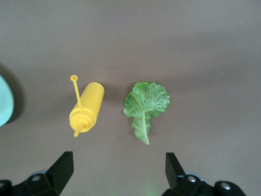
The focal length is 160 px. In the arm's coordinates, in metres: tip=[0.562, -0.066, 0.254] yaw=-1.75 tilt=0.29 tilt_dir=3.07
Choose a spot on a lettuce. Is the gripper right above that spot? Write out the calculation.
Lettuce: at (146, 104)
Going straight down, the gripper lands at: (122, 82)
Offset right in the picture: about 0.058 m
Offset up in the picture: about -0.053 m
Picture right, in the arm's axes = (cos(yaw), sin(yaw)) = (cos(-1.75), sin(-1.75)) = (-0.178, -0.984)
Picture up, in the arm's axes = (-sin(yaw), cos(yaw)) = (0.984, -0.178)
Move = offset right * picture right + offset up * picture up = 0.058 * (-0.178, -0.984) + (-0.053) * (0.984, -0.178) = (-0.062, -0.048) m
Goal = tip + move = (0.562, -0.066) + (-0.062, -0.048) = (0.500, -0.114) m
Length of the move = sqrt((-0.062)^2 + (-0.048)^2) = 0.078 m
Lined up (within 0.02 m)? 0.078 >= 0.02, so no
